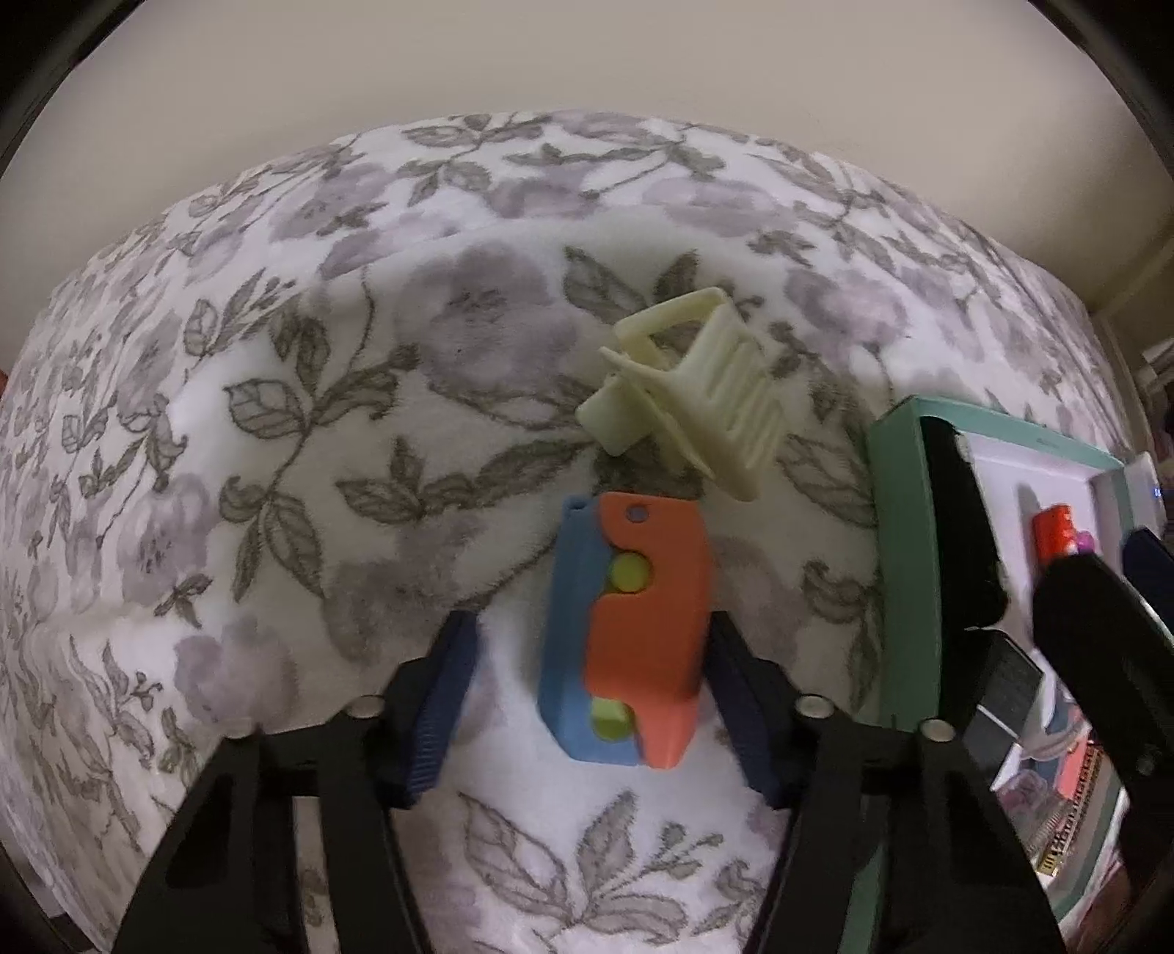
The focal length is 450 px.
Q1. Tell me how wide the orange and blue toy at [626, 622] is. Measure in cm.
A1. Around 3.9cm.

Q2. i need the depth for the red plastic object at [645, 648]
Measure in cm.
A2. Around 10.5cm.

